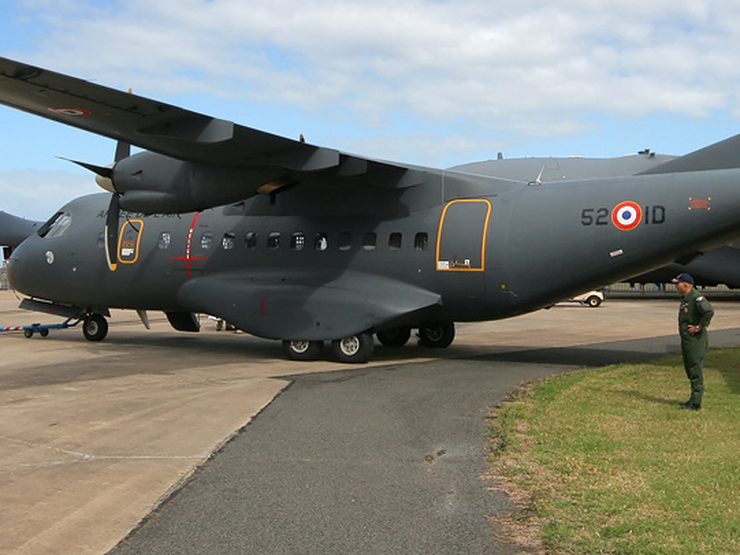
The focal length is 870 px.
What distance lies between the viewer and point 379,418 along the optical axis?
10.3 metres

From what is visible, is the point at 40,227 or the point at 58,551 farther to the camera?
the point at 40,227

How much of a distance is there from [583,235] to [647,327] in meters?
11.4

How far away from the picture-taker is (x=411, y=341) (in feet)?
66.6

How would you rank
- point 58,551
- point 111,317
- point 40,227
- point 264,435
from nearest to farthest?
point 58,551 < point 264,435 < point 40,227 < point 111,317

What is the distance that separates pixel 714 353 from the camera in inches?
658

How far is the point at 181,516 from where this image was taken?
6461 millimetres

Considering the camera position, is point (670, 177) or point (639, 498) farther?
point (670, 177)

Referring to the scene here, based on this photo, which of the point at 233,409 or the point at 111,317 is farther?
the point at 111,317

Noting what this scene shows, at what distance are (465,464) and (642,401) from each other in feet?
13.1

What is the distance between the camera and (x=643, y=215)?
1389 cm

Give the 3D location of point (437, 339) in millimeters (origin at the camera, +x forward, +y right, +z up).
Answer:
(18121, 1400, -1281)

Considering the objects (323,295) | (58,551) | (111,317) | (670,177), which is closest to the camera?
(58,551)

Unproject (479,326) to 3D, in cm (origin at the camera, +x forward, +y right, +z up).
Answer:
(2553, 322, -141)

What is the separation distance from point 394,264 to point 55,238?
934 cm

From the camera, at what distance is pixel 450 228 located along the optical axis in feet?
51.4

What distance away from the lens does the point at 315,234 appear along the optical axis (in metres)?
17.1

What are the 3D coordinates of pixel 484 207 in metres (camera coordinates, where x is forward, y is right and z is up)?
(15.51, 2.06, 1.26)

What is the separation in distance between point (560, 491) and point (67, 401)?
7.32 m

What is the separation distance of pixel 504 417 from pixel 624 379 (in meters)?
3.67

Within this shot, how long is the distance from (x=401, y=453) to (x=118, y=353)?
1117 cm

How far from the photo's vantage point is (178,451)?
28.5ft

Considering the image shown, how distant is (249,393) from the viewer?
12433 millimetres
